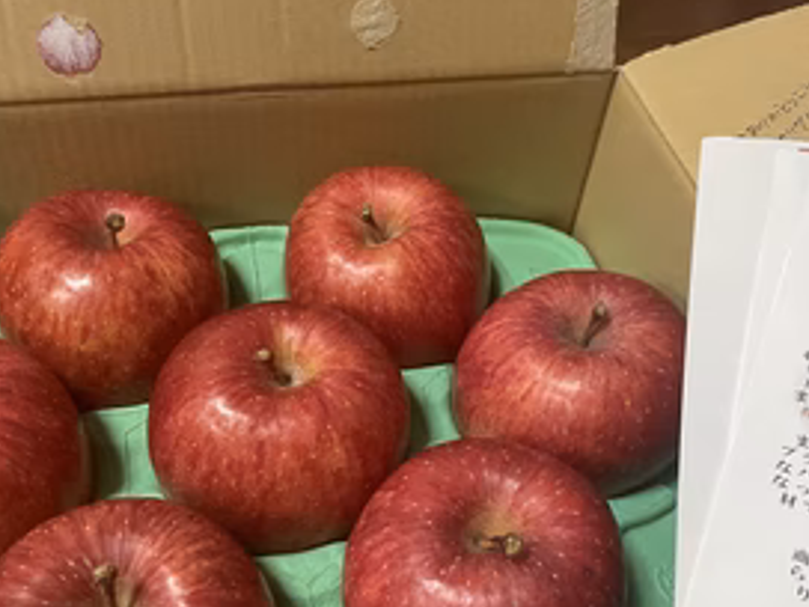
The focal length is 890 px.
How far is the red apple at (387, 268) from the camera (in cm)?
37.7
